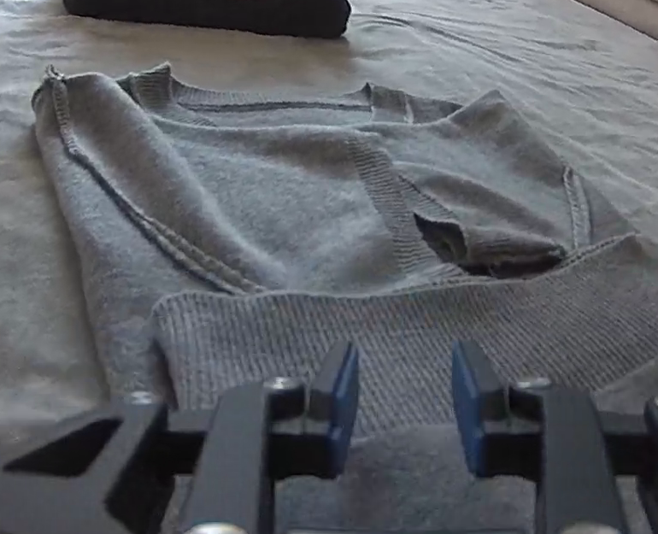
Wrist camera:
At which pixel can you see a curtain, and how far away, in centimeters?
I'd need a view that shows the curtain, and this one doesn't.
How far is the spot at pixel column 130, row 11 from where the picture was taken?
approx. 50.6 cm
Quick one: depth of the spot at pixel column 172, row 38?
approx. 49.1 cm
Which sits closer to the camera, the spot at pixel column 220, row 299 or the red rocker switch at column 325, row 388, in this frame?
I don't see a red rocker switch.
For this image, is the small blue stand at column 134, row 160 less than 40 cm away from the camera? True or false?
I can't see the small blue stand here.
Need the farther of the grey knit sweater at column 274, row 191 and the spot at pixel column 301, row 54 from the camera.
the spot at pixel column 301, row 54
